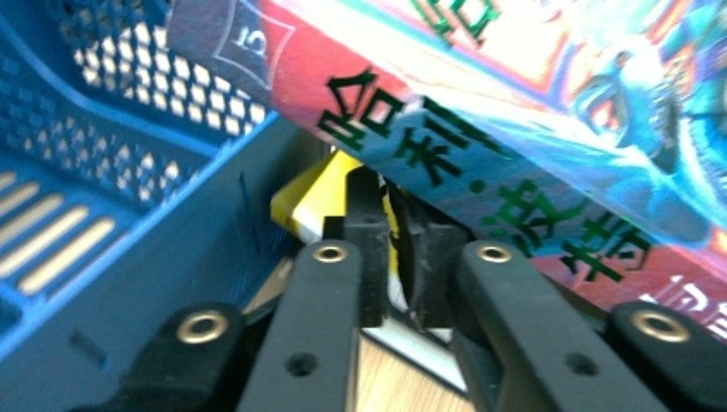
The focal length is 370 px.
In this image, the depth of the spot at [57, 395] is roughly 11.6 centimeters.
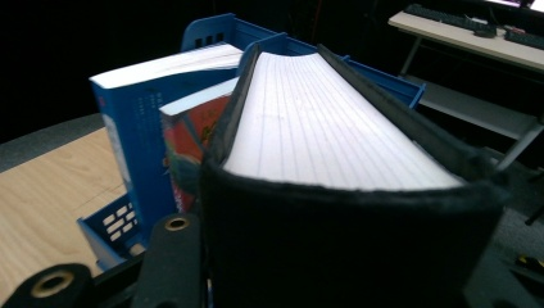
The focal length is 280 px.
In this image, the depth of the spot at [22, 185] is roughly 44.6 centimeters.
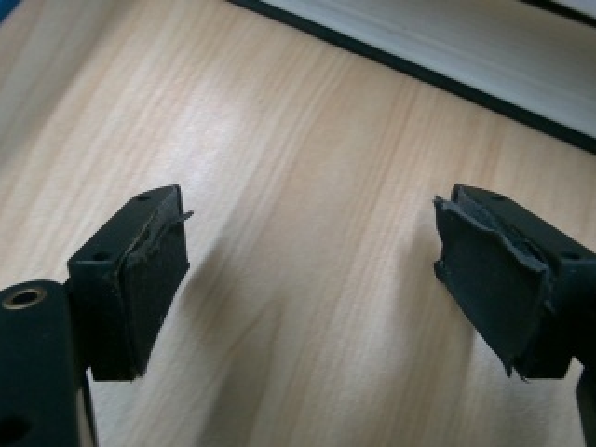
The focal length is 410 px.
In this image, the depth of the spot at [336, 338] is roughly 10.1 centimeters.
